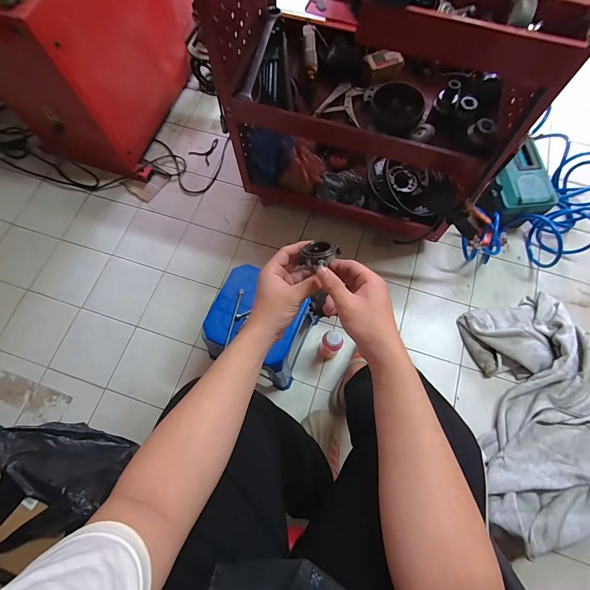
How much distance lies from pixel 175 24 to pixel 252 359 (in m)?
1.551

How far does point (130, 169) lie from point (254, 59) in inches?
25.47

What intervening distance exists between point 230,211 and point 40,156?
84.5 centimetres

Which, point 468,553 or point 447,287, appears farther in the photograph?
point 447,287

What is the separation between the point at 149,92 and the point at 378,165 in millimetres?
1011

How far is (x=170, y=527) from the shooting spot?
328mm

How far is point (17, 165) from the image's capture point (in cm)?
130.9

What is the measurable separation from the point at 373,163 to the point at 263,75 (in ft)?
1.483

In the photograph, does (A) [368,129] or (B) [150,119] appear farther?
(B) [150,119]

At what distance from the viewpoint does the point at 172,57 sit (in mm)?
1381

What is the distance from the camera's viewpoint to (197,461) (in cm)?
36.2

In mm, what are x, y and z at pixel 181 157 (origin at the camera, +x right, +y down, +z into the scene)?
(-455, -554, 1275)

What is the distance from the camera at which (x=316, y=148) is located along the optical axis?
3.814 feet

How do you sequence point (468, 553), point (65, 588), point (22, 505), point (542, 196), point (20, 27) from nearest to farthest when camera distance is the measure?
point (65, 588), point (468, 553), point (22, 505), point (20, 27), point (542, 196)

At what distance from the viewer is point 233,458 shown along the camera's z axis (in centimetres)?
41.6

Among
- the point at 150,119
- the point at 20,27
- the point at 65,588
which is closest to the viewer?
the point at 65,588

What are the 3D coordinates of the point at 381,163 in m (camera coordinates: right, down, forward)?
(0.297, -0.451, 1.089)

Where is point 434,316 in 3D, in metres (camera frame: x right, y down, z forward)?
(0.458, 0.070, 1.036)

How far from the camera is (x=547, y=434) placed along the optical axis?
88.4 cm

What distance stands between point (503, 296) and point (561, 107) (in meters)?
0.973

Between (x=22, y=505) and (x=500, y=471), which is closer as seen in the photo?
(x=22, y=505)

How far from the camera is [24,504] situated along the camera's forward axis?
2.006 feet

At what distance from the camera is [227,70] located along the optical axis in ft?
2.576
